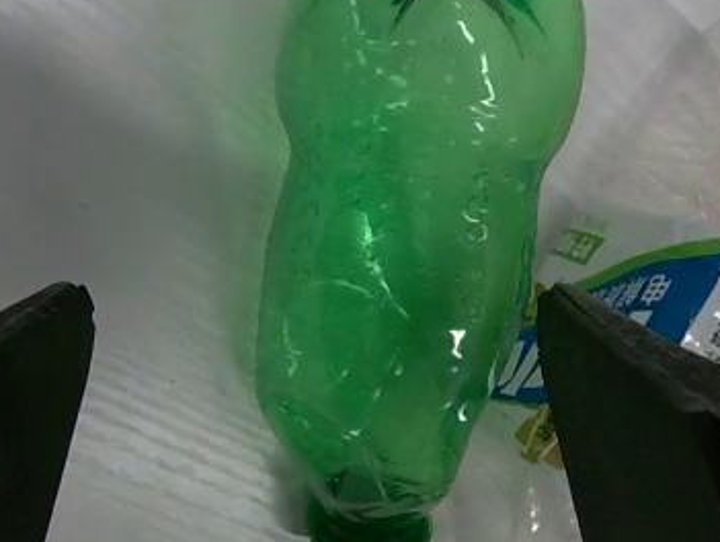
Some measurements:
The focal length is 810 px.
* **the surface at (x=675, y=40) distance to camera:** 238 mm
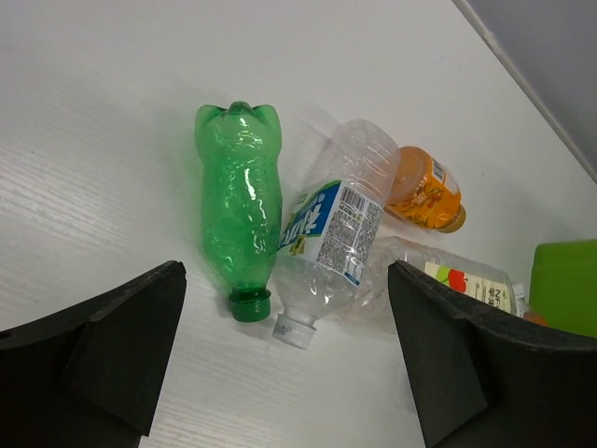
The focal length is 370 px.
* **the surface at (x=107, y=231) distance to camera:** 248 mm
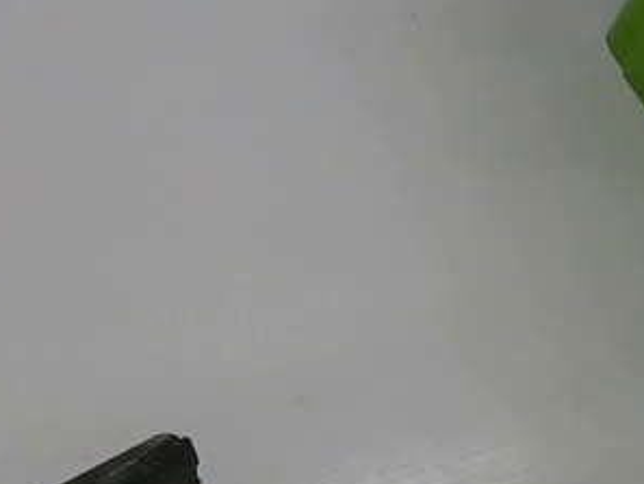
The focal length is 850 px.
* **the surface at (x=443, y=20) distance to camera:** 625 mm
